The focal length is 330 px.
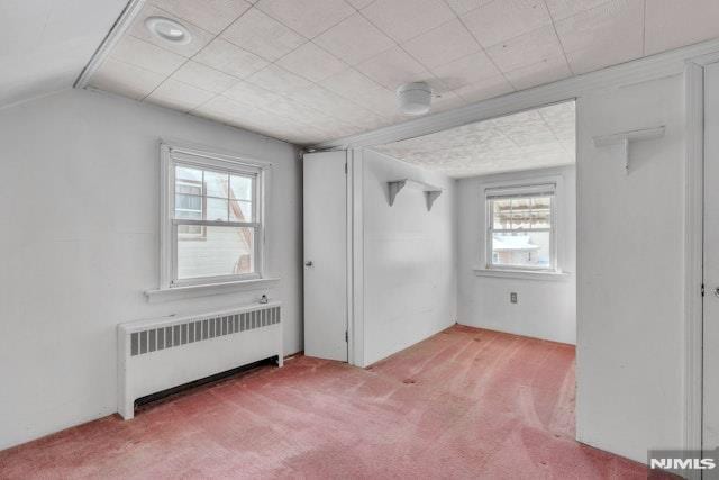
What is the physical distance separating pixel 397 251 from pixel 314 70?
7.52ft

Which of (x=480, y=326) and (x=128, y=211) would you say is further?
(x=480, y=326)

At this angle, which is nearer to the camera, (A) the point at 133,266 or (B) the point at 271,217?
(A) the point at 133,266

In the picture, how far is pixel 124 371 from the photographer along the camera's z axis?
7.75 ft

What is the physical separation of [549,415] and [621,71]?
235 cm

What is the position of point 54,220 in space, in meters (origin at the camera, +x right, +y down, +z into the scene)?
(-2.03, -0.13, 2.20)

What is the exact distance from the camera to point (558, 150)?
11.4ft

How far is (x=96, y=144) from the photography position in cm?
237

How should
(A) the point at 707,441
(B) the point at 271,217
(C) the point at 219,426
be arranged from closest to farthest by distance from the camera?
(A) the point at 707,441 → (C) the point at 219,426 → (B) the point at 271,217

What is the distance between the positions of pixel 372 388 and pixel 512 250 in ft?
9.77

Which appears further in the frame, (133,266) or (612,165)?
(133,266)

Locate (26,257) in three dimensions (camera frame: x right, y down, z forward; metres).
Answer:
(-2.12, 0.11, 2.09)

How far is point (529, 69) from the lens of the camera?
2041 mm

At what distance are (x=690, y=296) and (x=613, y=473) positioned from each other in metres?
1.05

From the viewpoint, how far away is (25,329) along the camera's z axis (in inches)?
82.0

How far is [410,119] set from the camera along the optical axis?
2959 mm

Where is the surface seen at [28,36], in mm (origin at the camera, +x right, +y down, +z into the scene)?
(-1330, -818, 1323)

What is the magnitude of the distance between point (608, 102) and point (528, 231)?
8.78 ft

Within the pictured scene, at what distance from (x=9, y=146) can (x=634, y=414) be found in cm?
410

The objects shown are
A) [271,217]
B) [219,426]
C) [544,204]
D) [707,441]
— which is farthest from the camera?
[544,204]

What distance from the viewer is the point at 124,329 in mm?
2373

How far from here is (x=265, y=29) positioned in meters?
1.66

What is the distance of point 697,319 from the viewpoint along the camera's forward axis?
69.2 inches
